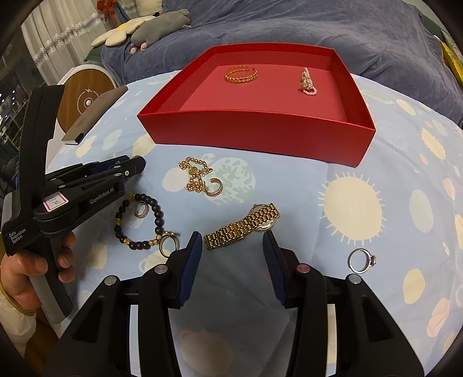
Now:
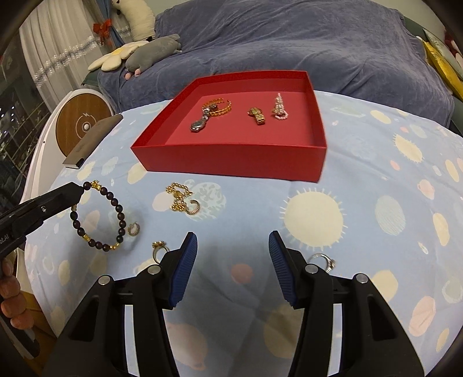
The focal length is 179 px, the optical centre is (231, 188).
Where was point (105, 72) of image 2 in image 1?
[109, 48]
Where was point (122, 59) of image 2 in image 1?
[127, 34]
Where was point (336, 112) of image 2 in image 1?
[366, 95]
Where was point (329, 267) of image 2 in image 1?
[369, 264]
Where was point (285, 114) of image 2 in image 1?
[314, 90]
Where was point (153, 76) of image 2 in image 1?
[160, 50]
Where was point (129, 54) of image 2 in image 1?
[135, 29]
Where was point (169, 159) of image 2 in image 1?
[184, 129]
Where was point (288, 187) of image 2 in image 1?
[325, 170]
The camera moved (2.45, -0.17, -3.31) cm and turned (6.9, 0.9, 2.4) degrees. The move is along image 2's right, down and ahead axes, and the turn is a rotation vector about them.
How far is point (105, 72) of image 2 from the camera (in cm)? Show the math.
Match in image 1: (109, 48)
Lens distortion: too large to triangulate
Depth ≈ 79.6 cm
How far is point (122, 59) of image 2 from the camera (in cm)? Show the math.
Match in image 1: (127, 34)
Lens distortion: too large to triangulate
Depth ≈ 82.5 cm
